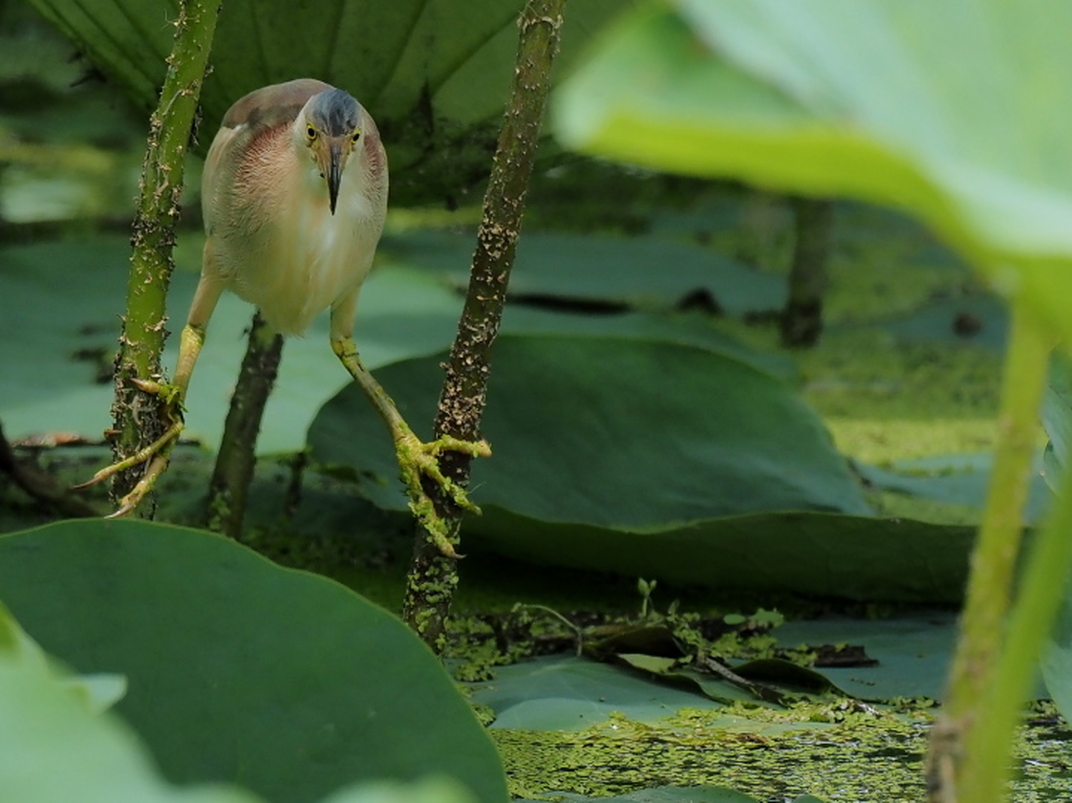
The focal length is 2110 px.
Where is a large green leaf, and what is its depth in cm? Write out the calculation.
Position in the image: (609, 434)
Edges: (314, 420), (841, 461)
Size in the image = √((841 - 314)² + (461 - 420)²) = 529 px
True size ≈ 27.0 cm
Depth = focal length × true size / size in the image = 2110 × 27.0 / 529 = 107.7 cm
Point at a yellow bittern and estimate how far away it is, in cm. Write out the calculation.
Position in the image: (297, 254)
Edges: (283, 84), (448, 553)
Size in the image = √((448 - 283)² + (553 - 84)²) = 497 px
True size ≈ 22.1 cm
Depth = focal length × true size / size in the image = 2110 × 22.1 / 497 = 93.8 cm
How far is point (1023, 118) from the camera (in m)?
0.54
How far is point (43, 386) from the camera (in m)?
1.18
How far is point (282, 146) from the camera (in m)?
0.93
